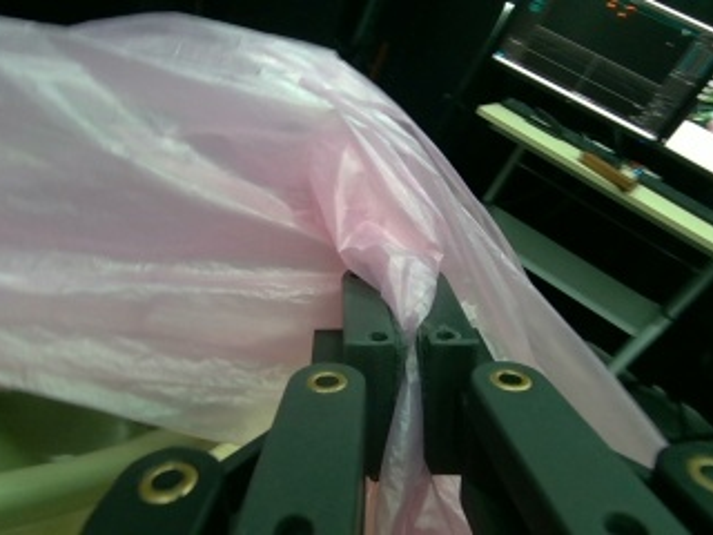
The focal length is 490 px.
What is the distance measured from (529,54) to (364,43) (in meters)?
0.630

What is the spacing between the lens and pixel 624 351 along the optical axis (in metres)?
1.779

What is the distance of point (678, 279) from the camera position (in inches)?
67.81

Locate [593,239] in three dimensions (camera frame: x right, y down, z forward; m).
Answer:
(0.902, -0.106, 1.846)

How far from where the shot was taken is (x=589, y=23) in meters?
1.548

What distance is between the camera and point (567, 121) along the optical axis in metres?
1.659

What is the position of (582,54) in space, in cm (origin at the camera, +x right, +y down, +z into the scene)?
(73.8, -69.5, 158.2)

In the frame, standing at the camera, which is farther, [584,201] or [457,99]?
[584,201]

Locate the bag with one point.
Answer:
[411,293]

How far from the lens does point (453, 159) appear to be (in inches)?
69.37

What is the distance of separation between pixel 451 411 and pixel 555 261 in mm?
1920

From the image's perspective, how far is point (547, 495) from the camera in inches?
1.99

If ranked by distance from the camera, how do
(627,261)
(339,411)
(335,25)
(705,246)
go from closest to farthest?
1. (339,411)
2. (705,246)
3. (335,25)
4. (627,261)

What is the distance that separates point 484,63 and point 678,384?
1436 millimetres

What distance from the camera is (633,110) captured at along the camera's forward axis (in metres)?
1.569

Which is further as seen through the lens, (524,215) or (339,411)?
(524,215)

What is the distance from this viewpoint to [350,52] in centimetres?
189.1

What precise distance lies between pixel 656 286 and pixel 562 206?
1.441 ft
